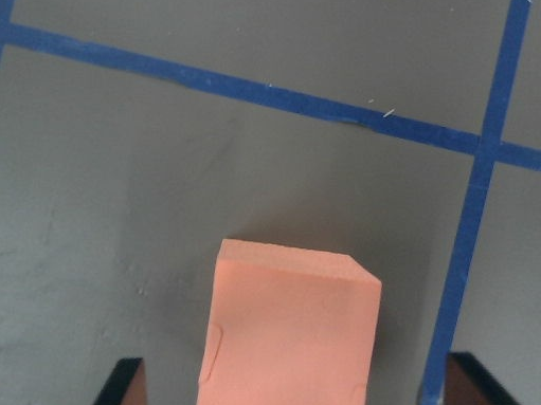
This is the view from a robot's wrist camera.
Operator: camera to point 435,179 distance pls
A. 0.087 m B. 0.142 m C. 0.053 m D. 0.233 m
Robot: D
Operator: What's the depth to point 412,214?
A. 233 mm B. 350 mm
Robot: A
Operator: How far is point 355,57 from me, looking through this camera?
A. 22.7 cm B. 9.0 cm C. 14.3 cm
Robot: A
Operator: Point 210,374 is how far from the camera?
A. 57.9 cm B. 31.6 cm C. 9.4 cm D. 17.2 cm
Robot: D
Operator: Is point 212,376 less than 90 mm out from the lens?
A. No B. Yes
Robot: A
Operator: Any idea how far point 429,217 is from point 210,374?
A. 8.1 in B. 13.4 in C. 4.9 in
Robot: C
